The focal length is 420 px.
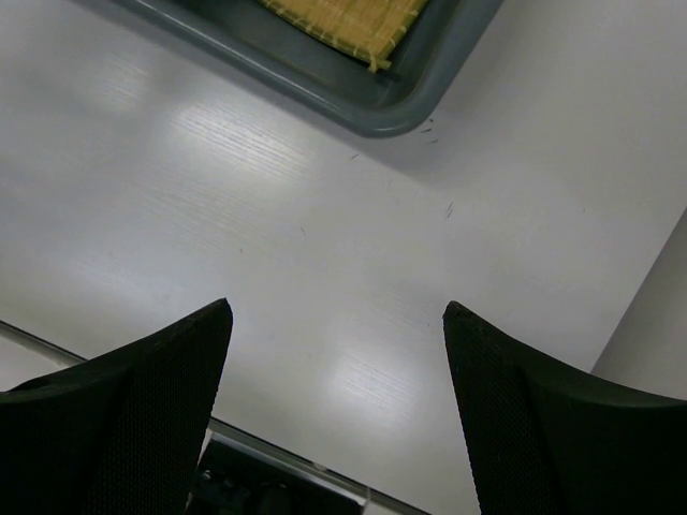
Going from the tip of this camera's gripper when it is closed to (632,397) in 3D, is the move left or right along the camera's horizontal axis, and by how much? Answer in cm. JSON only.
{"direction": "right", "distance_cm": 5.1}

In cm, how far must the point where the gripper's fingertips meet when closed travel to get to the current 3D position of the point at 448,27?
24.7

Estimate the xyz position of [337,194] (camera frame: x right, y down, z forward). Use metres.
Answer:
(-0.017, -0.065, 0.457)

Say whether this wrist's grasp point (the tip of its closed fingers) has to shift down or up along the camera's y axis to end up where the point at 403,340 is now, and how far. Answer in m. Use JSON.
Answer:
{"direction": "down", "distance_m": 0.078}

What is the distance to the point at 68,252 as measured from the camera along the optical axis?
467mm

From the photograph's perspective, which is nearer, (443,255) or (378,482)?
(443,255)

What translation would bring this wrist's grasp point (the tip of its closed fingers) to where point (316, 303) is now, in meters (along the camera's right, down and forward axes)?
(-0.035, 0.035, 0.324)

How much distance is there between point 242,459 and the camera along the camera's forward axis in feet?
1.62

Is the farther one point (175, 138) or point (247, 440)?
point (247, 440)

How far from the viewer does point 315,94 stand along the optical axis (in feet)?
1.00

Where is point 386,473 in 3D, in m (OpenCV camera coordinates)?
(0.041, 0.262, 0.502)

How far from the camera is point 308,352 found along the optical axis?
481mm

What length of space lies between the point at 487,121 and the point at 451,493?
43.5cm

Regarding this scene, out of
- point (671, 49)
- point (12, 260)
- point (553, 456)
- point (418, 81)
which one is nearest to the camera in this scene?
point (553, 456)

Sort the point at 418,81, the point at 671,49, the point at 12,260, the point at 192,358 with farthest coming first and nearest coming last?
the point at 12,260
the point at 671,49
the point at 418,81
the point at 192,358

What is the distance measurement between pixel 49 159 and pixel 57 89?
0.243ft

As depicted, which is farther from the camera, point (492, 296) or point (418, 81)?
point (492, 296)

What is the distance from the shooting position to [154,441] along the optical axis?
9.2cm

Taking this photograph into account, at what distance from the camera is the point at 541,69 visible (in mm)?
441

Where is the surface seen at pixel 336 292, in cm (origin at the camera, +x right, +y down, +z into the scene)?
(-1.8, 4.2, 47.2)

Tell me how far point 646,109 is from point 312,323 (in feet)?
1.41

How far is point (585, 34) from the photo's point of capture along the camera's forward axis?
0.44 meters

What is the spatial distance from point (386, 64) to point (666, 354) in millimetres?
400

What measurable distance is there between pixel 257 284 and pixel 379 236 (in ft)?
0.48

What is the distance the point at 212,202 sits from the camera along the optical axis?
0.46m

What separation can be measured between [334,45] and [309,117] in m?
0.07

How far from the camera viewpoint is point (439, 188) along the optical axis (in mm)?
456
